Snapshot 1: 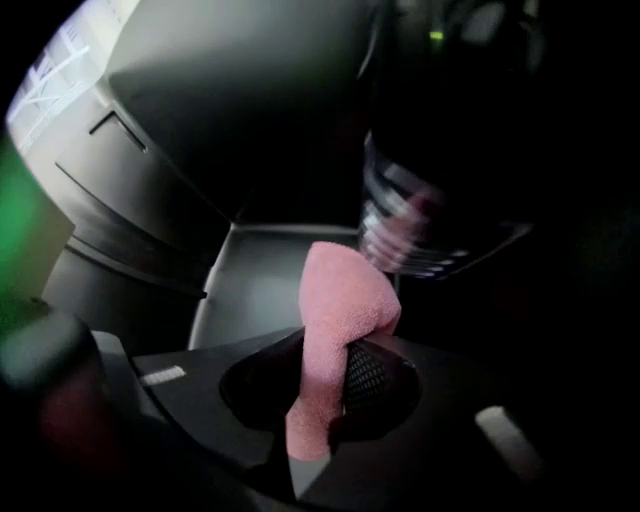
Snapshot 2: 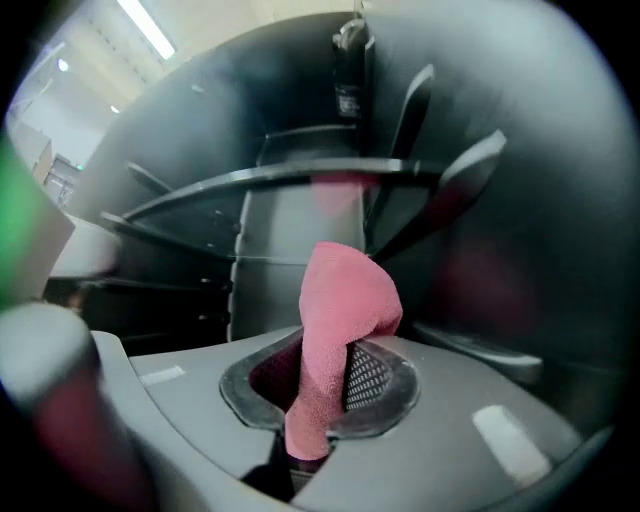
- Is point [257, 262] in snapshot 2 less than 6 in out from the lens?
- No.
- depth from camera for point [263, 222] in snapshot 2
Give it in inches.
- 13.4 in.
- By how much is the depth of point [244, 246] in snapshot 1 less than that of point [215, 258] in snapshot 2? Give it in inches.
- 1.6 in.
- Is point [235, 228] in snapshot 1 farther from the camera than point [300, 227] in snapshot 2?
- No.
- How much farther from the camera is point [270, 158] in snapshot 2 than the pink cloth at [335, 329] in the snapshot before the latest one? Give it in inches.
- 11.9 in.
